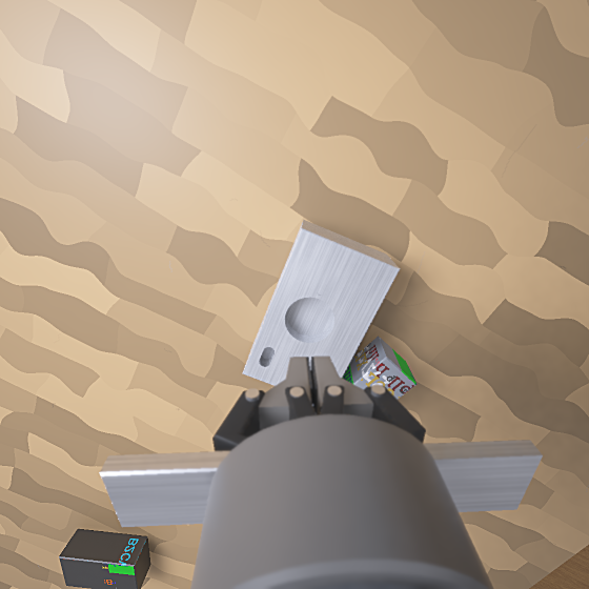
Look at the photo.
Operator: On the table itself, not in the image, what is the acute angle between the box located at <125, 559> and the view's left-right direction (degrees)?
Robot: 4 degrees.
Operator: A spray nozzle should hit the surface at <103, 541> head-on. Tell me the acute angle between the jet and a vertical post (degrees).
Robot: 90 degrees.
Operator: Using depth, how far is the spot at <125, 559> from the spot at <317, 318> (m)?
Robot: 0.296 m.
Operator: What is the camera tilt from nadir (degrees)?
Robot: 20 degrees.
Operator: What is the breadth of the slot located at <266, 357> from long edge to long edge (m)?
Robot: 0.007 m.
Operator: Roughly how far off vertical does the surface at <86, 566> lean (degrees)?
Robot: 89 degrees.
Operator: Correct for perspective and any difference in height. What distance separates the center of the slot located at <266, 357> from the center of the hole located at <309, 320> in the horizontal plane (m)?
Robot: 0.036 m.
